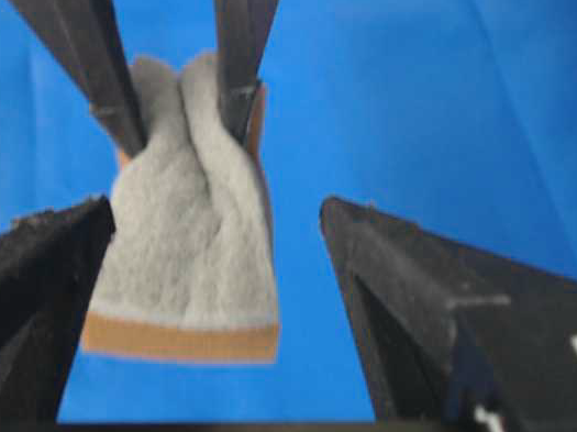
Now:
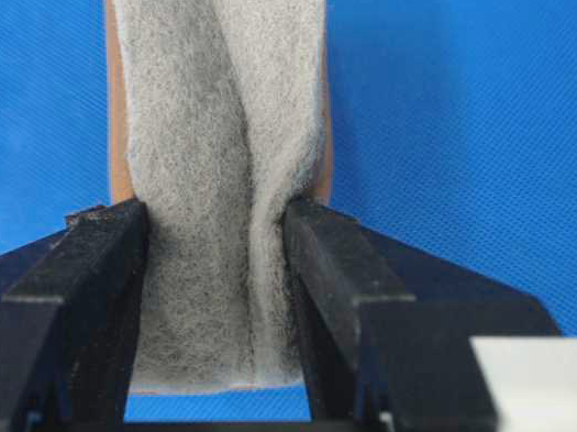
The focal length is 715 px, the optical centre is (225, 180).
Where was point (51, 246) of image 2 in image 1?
on the gripper
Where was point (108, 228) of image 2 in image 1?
on the gripper
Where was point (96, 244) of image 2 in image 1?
on the gripper
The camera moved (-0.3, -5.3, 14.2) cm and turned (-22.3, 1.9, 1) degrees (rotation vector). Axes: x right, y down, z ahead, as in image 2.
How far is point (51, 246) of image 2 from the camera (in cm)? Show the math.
In image 1: it moves with the camera, so can't triangulate
Depth by eye ≈ 10.9 cm
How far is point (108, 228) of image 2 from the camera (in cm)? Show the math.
In image 1: it moves with the camera, so can't triangulate
Depth by eye ≈ 12.1 cm
